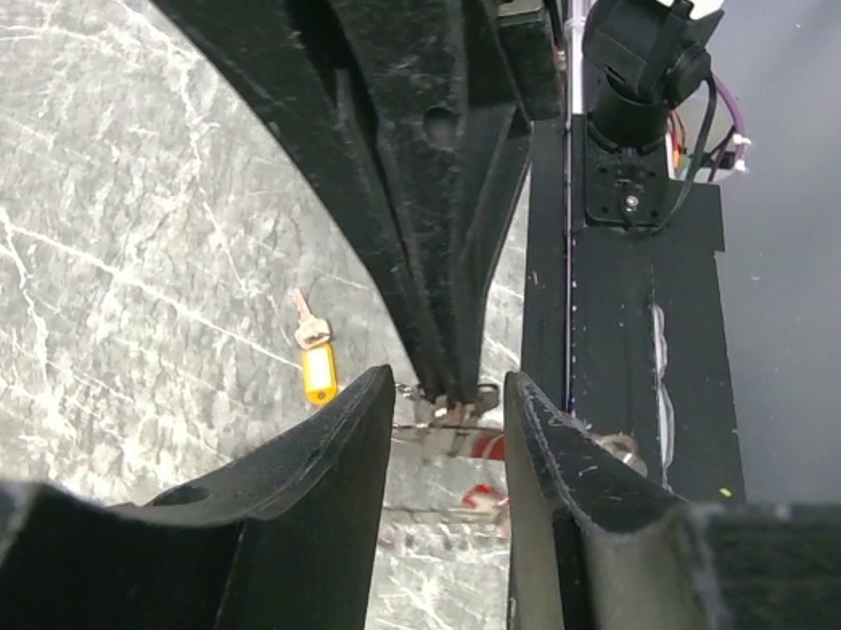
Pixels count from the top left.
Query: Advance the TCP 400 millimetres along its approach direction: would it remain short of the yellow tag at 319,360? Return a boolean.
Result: false
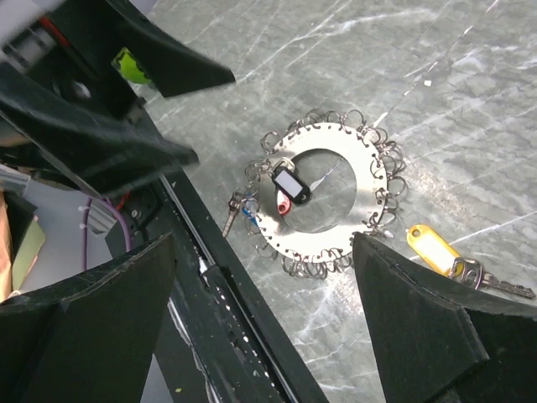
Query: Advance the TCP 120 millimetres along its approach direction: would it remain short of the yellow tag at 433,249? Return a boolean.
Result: false
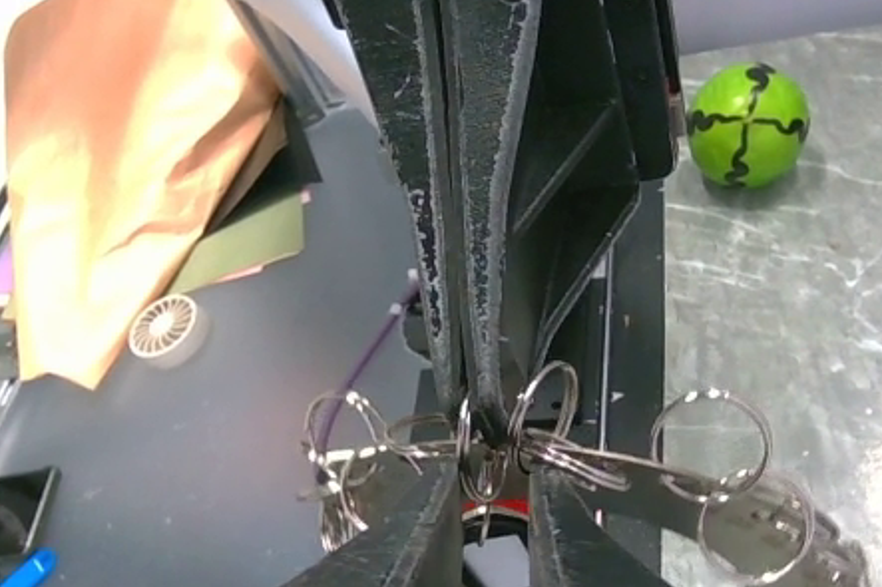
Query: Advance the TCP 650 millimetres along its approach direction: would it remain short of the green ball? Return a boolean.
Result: false
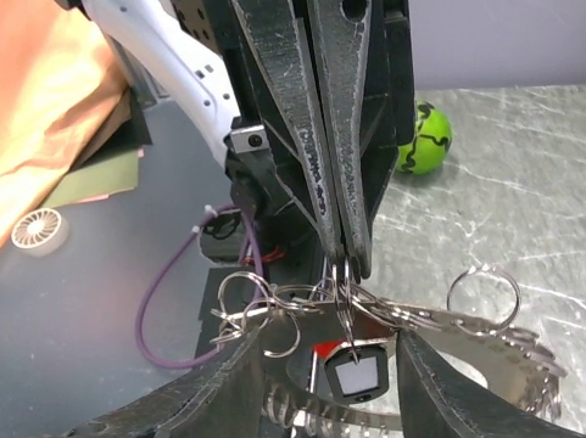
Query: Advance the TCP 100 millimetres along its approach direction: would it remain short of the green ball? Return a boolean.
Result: true
